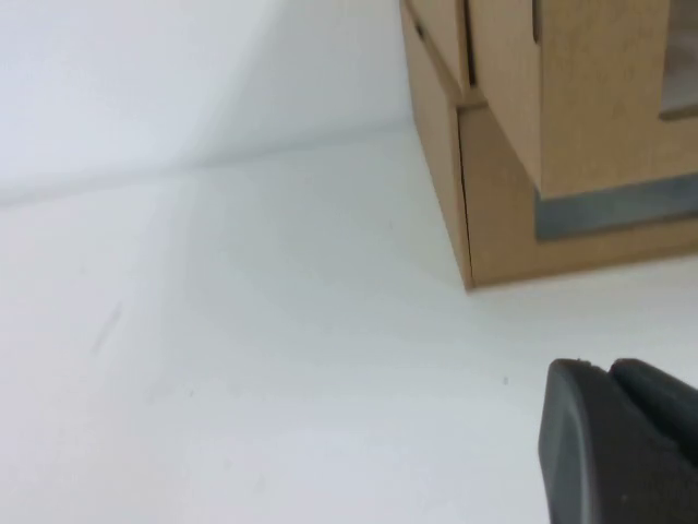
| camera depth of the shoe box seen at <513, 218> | 0.419 m |
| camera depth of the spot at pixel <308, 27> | 0.618 m |
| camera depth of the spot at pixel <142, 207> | 0.654 m |
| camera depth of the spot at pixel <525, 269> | 0.441 m |
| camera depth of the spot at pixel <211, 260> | 0.547 m |
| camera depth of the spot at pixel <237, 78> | 0.643 m |
